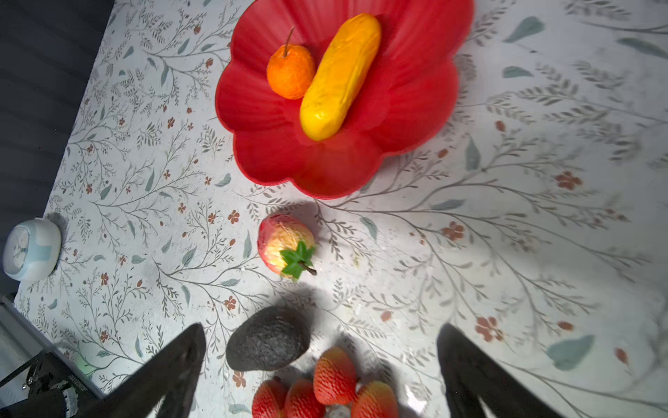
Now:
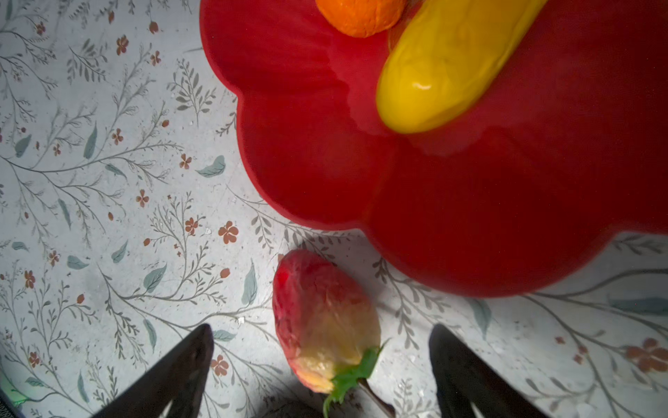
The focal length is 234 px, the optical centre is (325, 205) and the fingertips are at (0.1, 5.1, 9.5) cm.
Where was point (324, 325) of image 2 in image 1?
[276, 232]
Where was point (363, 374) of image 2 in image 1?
[300, 257]
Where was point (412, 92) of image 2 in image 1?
[314, 120]
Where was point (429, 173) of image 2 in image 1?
[333, 158]
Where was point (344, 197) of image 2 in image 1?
[287, 173]
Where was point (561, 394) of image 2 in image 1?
[417, 264]
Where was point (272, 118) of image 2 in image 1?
[252, 144]
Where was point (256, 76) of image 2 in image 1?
[244, 124]
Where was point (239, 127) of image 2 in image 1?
[235, 151]
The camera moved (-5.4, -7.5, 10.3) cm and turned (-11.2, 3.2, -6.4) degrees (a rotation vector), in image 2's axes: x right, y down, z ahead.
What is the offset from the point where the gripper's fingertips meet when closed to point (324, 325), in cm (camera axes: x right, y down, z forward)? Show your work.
In image 1: (276, 232)
Lens distortion: small
Without the rotation = (276, 232) rotated by (11.2, -3.2, 6.4) degrees = (262, 180)
Parallax in y = 180 - 325 = -145 px
Pixels from centre = 180 - 205 = -25 px
Depth = (focal length * move down - pixels from centre * move ahead) / parallax = (234 * (-7.5) - (-25) * 10.3) / (-145) = (-1755 - (-257.5)) / (-145) = -1497.5 / (-145) = 10.3 cm
Right of the camera ≈ 0.0 cm
Down from the camera ≈ 4.9 cm
From the fingertips = (right, down, depth) - fingertips = (0.0, 4.9, 10.3) - (0.1, 5.1, 9.5) = (-0.1, -0.2, 0.8) cm
Between the fingers? maybe
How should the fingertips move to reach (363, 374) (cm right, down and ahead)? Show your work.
In image 1: (300, 257)
Lens distortion: small
Without the rotation = (300, 257) rotated by (11.2, -3.2, 6.4) degrees = (284, 207)
Parallax in y = 207 - 374 = -167 px
Pixels from centre = 207 - 205 = 2 px
Depth = (focal length * move down - pixels from centre * move ahead) / parallax = (234 * (-7.5) - 2 * 10.3) / (-167) = (-1755 - 20.6) / (-167) = -1775.6 / (-167) = 10.6 cm
Right of the camera ≈ 1.8 cm
Down from the camera ≈ 7.1 cm
From the fingertips = (right, down, depth) - fingertips = (1.8, 7.1, 10.6) - (0.1, 5.1, 9.5) = (1.7, 2.0, 1.1) cm
Between the fingers? no
